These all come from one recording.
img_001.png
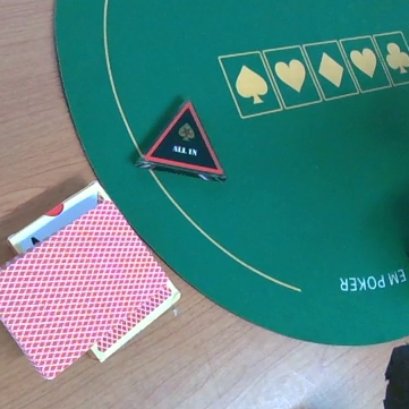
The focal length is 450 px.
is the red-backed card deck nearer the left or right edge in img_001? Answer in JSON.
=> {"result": "left"}
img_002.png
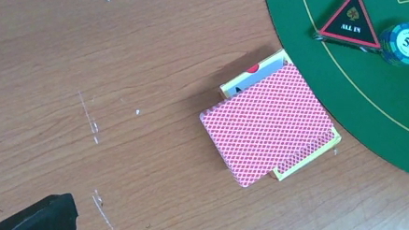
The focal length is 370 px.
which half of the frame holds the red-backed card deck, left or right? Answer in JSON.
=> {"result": "right"}
